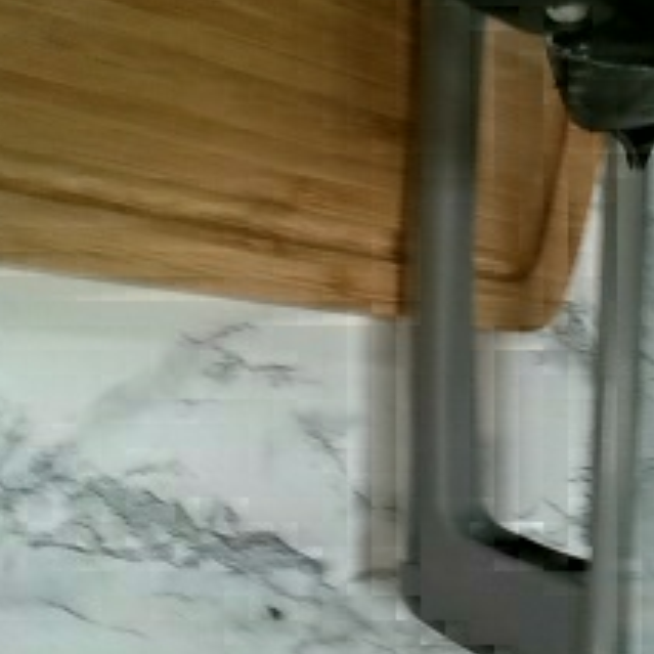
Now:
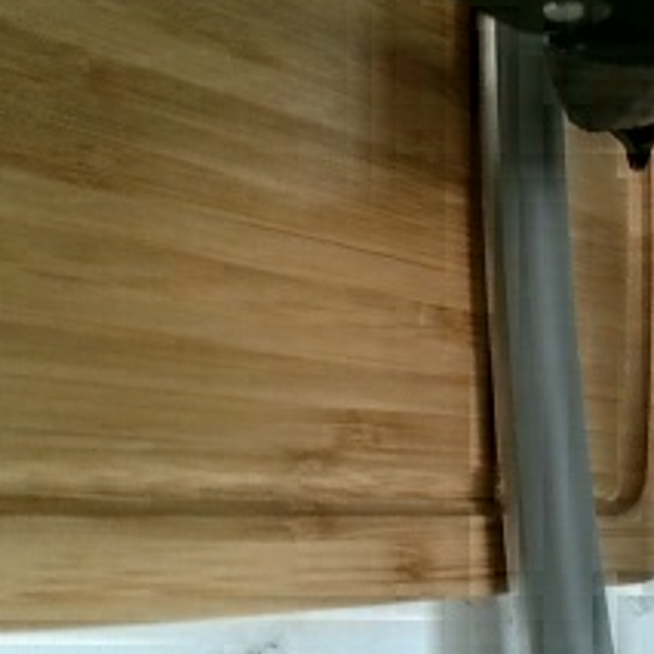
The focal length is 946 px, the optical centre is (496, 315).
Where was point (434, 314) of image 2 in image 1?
[375, 119]
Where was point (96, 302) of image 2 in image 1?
[132, 83]
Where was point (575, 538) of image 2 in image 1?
[450, 280]
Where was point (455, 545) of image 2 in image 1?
[376, 278]
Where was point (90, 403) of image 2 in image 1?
[126, 146]
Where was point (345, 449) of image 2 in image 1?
[299, 202]
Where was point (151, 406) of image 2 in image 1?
[165, 154]
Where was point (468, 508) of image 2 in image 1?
[388, 257]
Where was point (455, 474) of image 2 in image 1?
[382, 234]
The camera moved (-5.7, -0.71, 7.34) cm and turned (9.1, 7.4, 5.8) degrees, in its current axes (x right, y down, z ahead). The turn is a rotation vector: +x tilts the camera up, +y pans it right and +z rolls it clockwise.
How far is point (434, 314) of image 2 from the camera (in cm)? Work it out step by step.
In image 1: (375, 119)
Lens distortion: small
Without the rotation = (375, 119) rotated by (-9.1, -7.4, -5.8) degrees = (240, 288)
Shift in x = 240 − 434 = -194 px
Pixels from centre = 240 − 496 = -256 px
Depth = (focal length × move right − pixels from centre × move ahead) ÷ shift = (946 × (-5.7) − (-256) × 7.34) ÷ (-194) = (-5392.2 − (-1879.04)) ÷ (-194) = -3513.16 ÷ (-194) = 18.1 cm
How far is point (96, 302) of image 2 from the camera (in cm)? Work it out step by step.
In image 1: (132, 83)
Lens distortion: small
Without the rotation = (132, 83) rotated by (-9.1, -7.4, -5.8) degrees = (-21, 274)
Shift in x = -21 − 96 = -117 px
Pixels from centre = -21 − 496 = -517 px
Depth = (focal length × move right − pixels from centre × move ahead) ÷ shift = (946 × (-5.7) − (-517) × 7.34) ÷ (-117) = (-5392.2 − (-3794.78)) ÷ (-117) = -1597.42 ÷ (-117) = 13.7 cm
